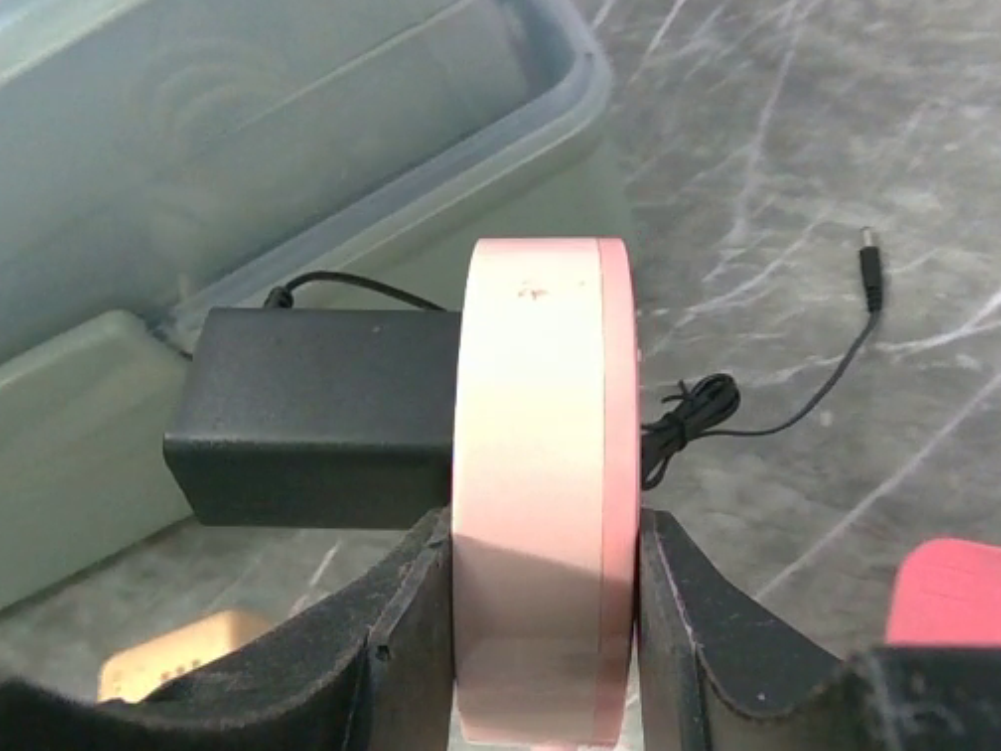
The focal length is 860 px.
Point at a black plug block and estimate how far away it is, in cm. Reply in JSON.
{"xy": [308, 416], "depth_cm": 14.1}
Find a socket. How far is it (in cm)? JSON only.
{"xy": [543, 446], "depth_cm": 12.8}
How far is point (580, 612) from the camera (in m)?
0.129
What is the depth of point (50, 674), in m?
0.388
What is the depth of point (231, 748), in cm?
6.0
